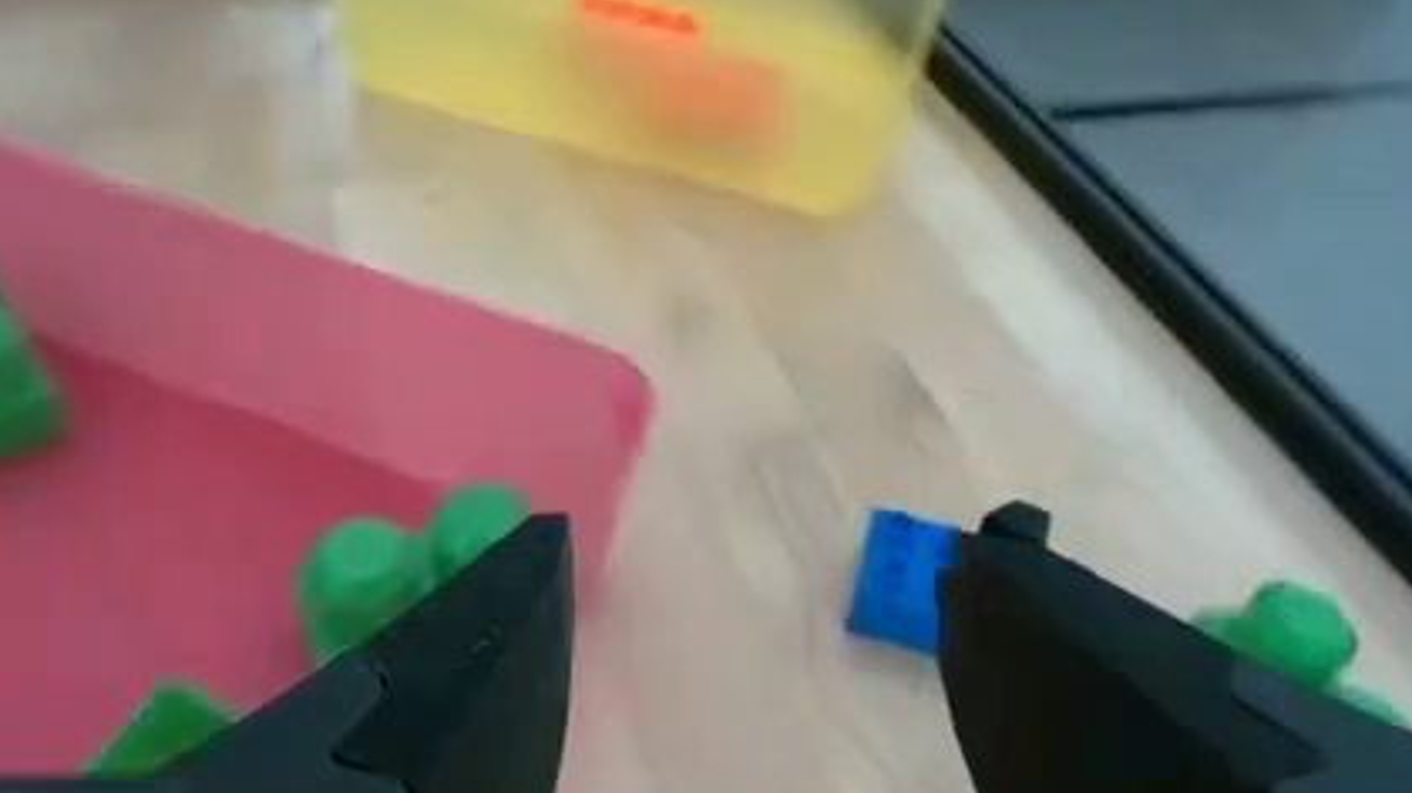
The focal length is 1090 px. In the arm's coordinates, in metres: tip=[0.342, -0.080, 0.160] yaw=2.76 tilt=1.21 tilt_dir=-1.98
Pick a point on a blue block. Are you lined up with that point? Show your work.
Blue block: at (902, 542)
Going straight down, the gripper lands: below the image
Offset right in the image ≈ 0.073 m
Offset up in the image ≈ 0.127 m
Image right, in the arm's axes = (cos(yaw), sin(yaw)) = (cos(2.76), sin(2.76)) = (-0.928, 0.372)
Image up, in the arm's axes = (-sin(yaw), cos(yaw)) = (-0.372, -0.928)
Move = offset right * image right + offset up * image up = 0.073 * (-0.928, 0.372) + 0.127 * (-0.372, -0.928) = (-0.115, -0.091) m
New position = tip + move = (0.342, -0.080) + (-0.115, -0.091) = (0.227, -0.171) m
Distance to move = sqrt((-0.115)^2 + (-0.091)^2) = 0.147 m
Lined up (within 0.02 m)? 0.147 >= 0.02, so no
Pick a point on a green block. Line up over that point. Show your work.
Green block: at (364, 579)
Going straight down, the gripper lands: below the image
Offset right in the image ≈ -0.068 m
Offset up in the image ≈ 0.091 m
Image right, in the arm's axes = (cos(yaw), sin(yaw)) = (cos(2.76), sin(2.76)) = (-0.928, 0.372)
Image up, in the arm's axes = (-sin(yaw), cos(yaw)) = (-0.372, -0.928)
Move = offset right * image right + offset up * image up = -0.068 * (-0.928, 0.372) + 0.091 * (-0.372, -0.928) = (0.029, -0.110) m
New position = tip + move = (0.342, -0.080) + (0.029, -0.110) = (0.371, -0.190) m
Distance to move = sqrt(0.029^2 + (-0.110)^2) = 0.114 m
Lined up before moving (within 0.02 m)? 0.114 >= 0.02, so no
